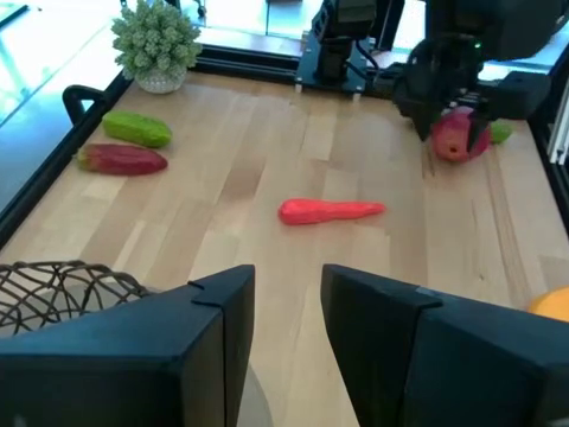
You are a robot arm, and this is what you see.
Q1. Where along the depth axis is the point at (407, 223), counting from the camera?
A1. 54.6 centimetres.

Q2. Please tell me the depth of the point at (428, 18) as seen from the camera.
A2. 42.4 centimetres.

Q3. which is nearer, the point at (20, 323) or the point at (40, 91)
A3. The point at (20, 323).

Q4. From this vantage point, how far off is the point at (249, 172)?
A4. 58.8 centimetres.

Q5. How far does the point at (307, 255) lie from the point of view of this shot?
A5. 49.4 centimetres.

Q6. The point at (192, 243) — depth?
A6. 48.9 centimetres.

